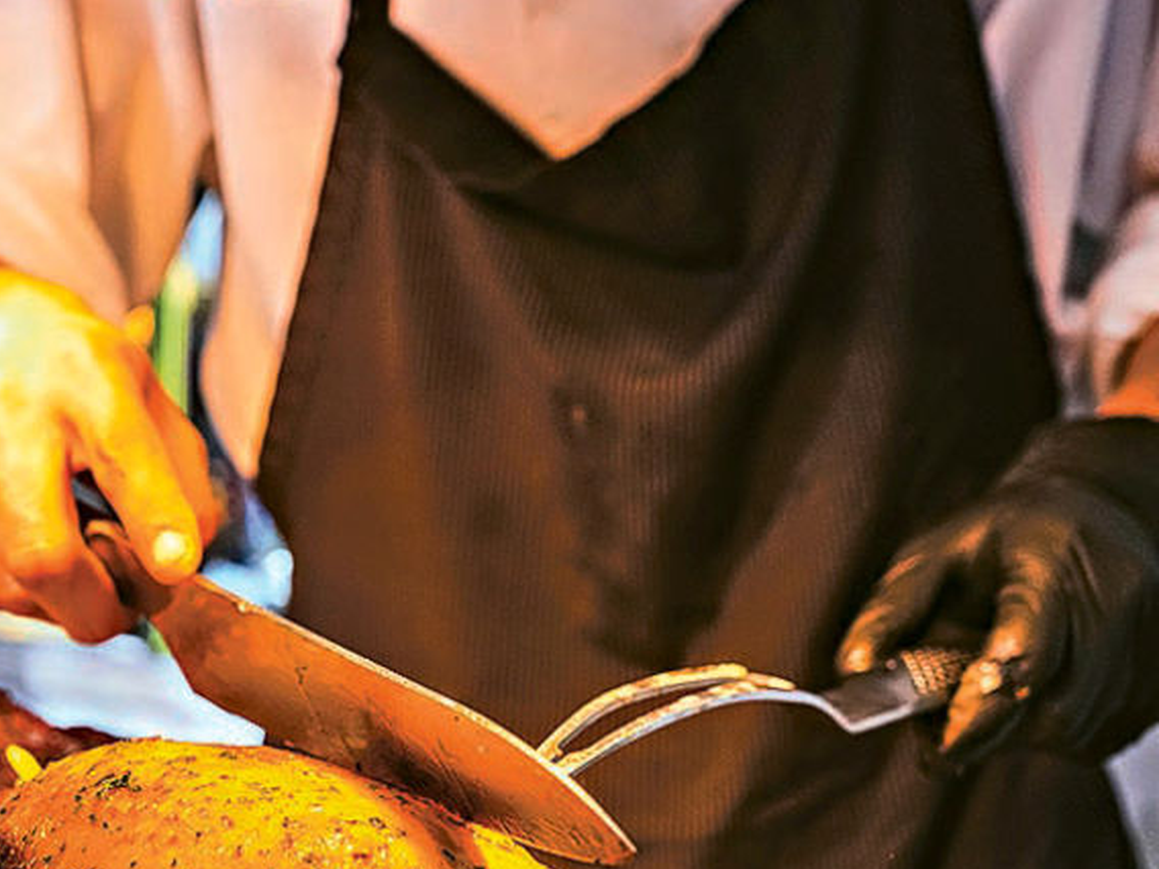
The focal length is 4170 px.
**Question:** Say the depth of the carving knife. (Unit: centimeters)
**Answer:** Depth: 118.9 cm.

